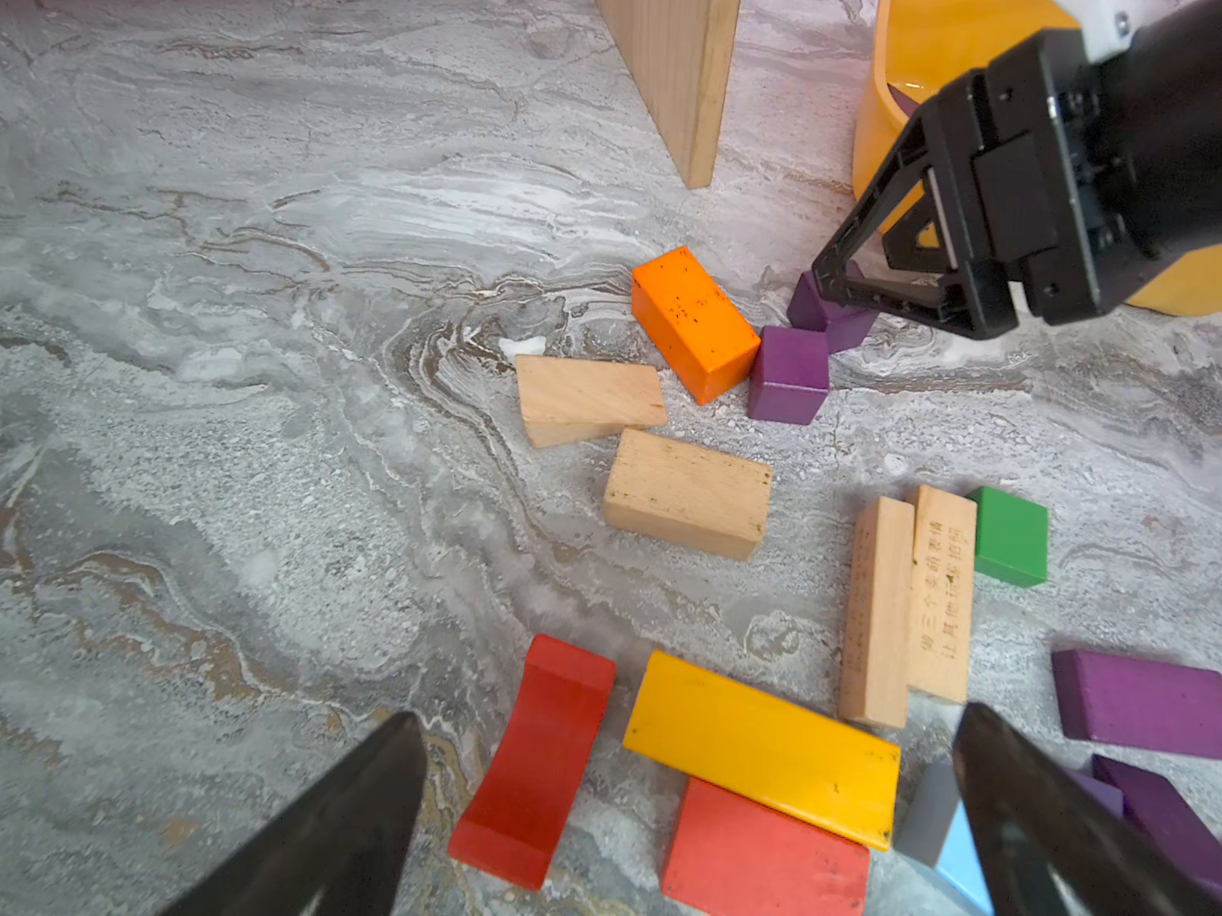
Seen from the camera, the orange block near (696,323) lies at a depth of nine inches.
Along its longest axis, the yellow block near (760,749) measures four inches.
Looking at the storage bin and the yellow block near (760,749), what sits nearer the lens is the yellow block.
